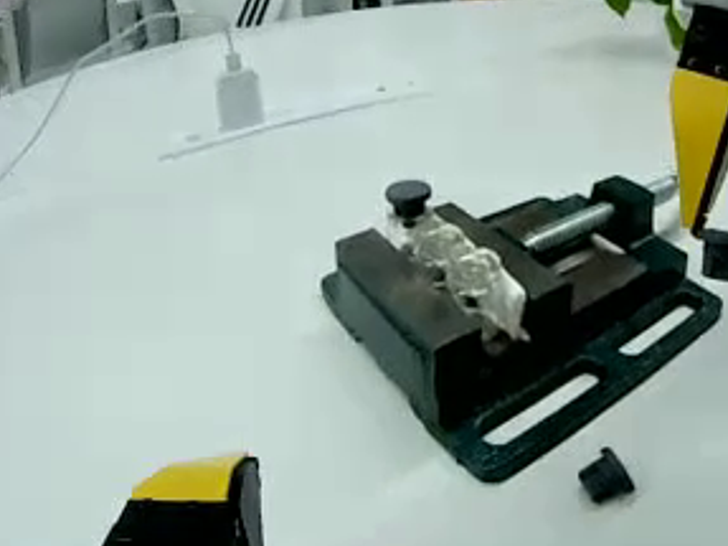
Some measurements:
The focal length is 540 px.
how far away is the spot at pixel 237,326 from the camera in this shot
Approx. 25.8 centimeters

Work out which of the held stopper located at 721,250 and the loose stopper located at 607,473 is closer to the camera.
The held stopper

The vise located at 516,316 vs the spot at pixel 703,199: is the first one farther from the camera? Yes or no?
Yes

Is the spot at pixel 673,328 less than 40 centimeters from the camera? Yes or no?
Yes

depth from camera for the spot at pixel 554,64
Approx. 62.9 centimeters

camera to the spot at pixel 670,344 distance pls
Approx. 20.4 centimeters

